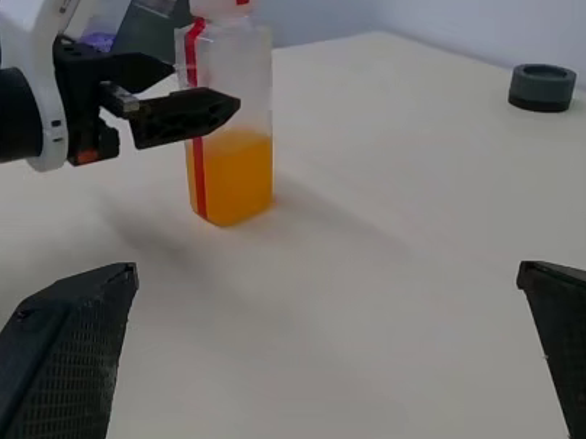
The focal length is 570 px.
Query: distance camera the spot at column 63, row 60
Result: 28.7 centimeters.
Query: Give me the depth of the bottle located at column 235, row 177.
Result: 38.5 centimeters.
Query: please estimate depth for the spot at column 163, row 2
Result: 91.6 centimeters.
Query: Could you estimate how far the spot at column 97, row 125 is from the camera?
Result: 31.7 centimeters.
Query: Please give distance of the bottle located at column 235, row 177 from the spot at column 364, row 310.
Result: 12.8 centimeters.
